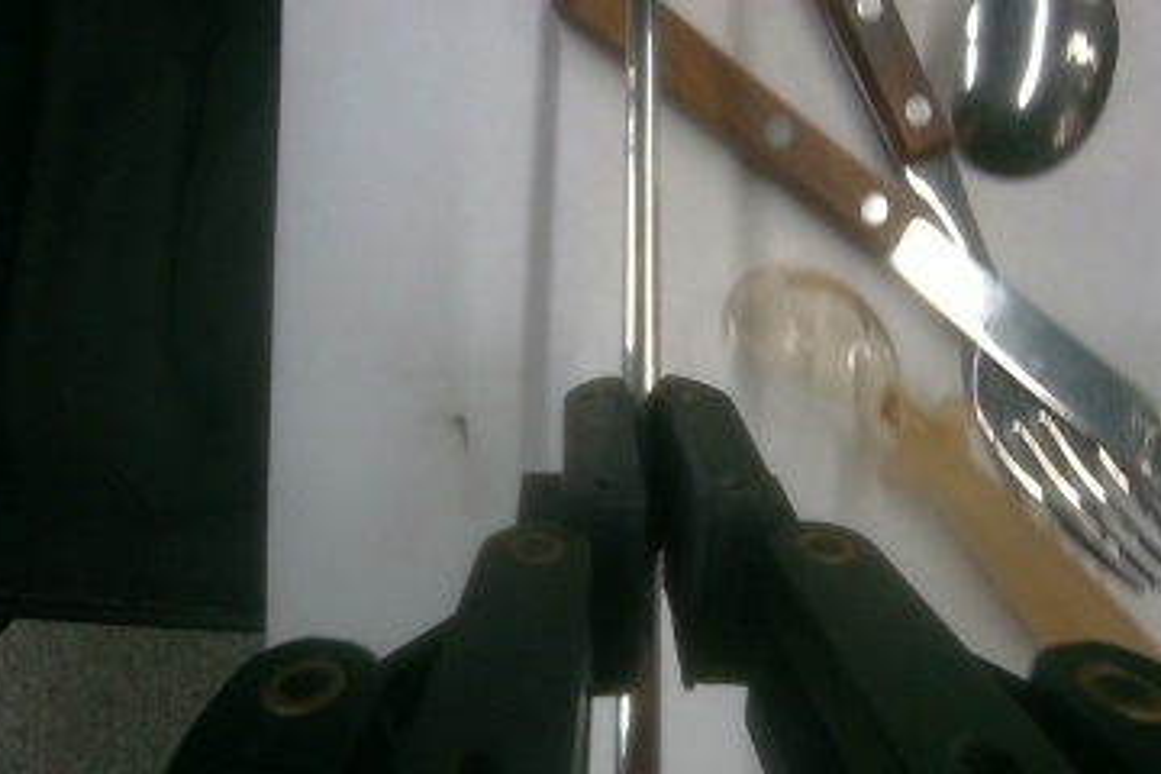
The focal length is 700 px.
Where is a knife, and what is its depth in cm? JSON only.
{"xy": [869, 204], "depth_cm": 15.6}
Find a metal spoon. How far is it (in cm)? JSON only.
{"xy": [1040, 59], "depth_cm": 15.8}
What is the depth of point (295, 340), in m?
0.17
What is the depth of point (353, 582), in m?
0.17
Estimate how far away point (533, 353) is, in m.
0.17
